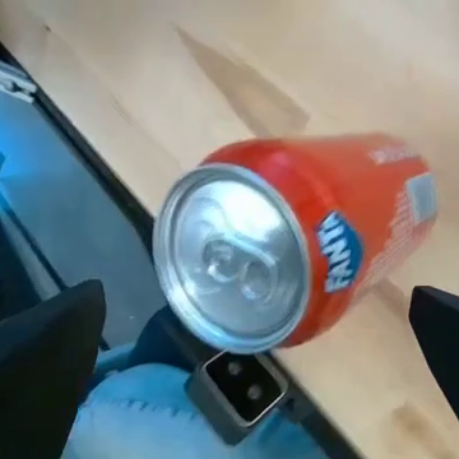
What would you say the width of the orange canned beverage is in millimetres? About 57 millimeters, judging by the image.
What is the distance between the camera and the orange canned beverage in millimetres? 103 millimeters from the camera.
